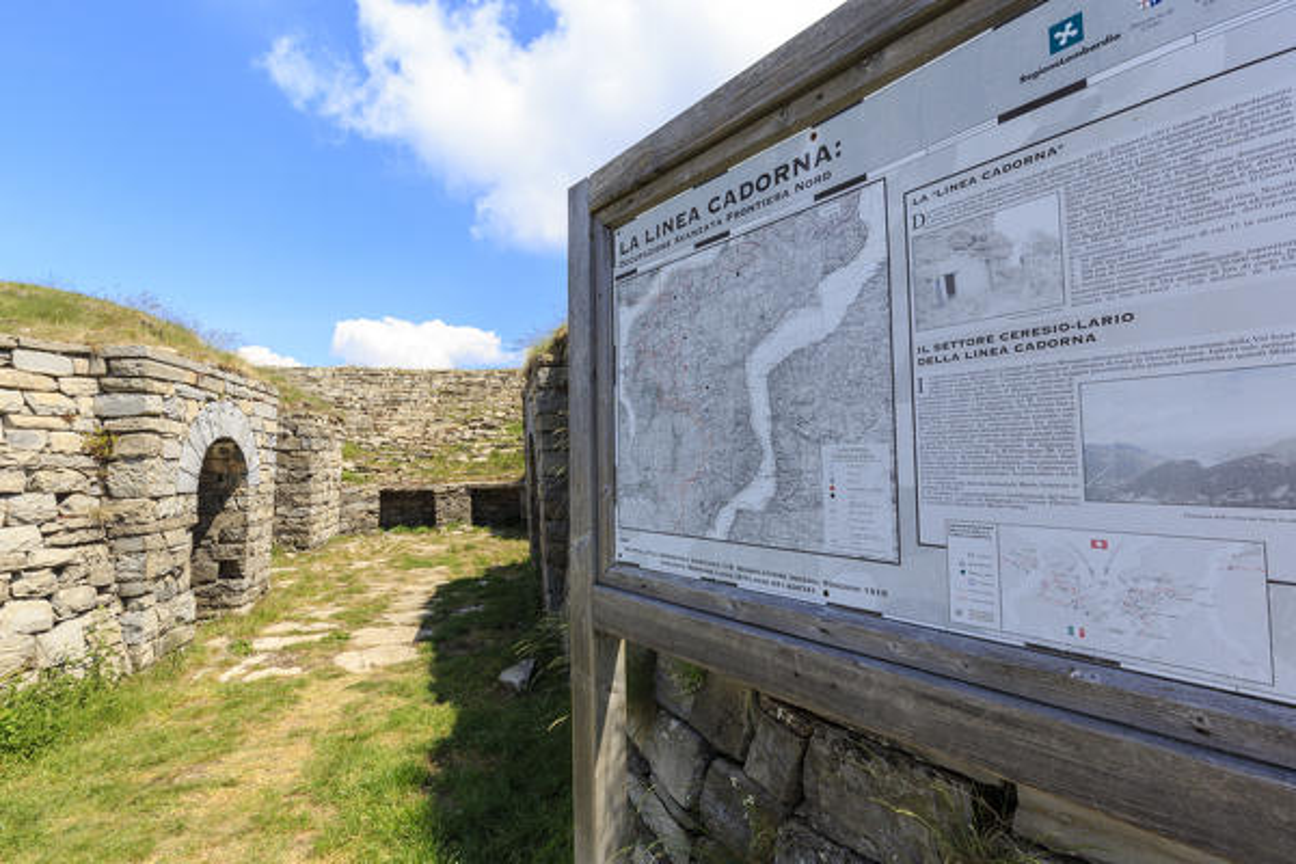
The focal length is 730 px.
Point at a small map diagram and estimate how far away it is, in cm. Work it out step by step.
Position in the image: (1141, 597)
Edge pixels: (1001, 573), (1266, 621)
Apparent size = sqrt((1266 - 1001)**2 + (621 - 573)**2) = 269 px
True size ~ 31.2 cm
Depth = focal length * true size / apparent size = 730 * 31.2 / 269 = 84.7 cm
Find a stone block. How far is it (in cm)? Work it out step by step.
Position in the image: (776, 759)
Edge pixels: (763, 711), (787, 804)
Apparent size = sqrt((787 - 763)**2 + (804 - 711)**2) = 96 px
True size ~ 17.9 cm
Depth = focal length * true size / apparent size = 730 * 17.9 / 96 = 136.1 cm
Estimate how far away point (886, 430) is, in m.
1.050
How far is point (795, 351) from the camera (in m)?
1.189
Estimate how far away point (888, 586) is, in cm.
103.8
